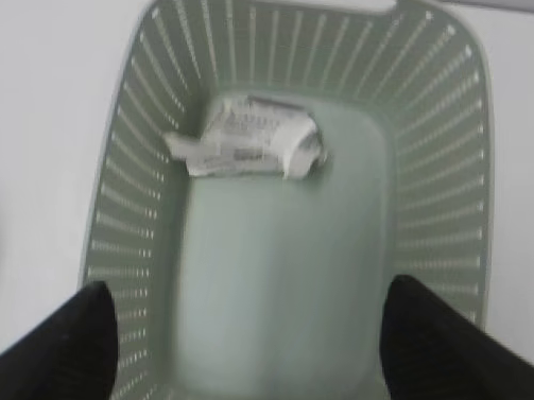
The distance from the gripper fingertips to the basket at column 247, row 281 is what?
A) 15.6cm
B) 10.2cm
A
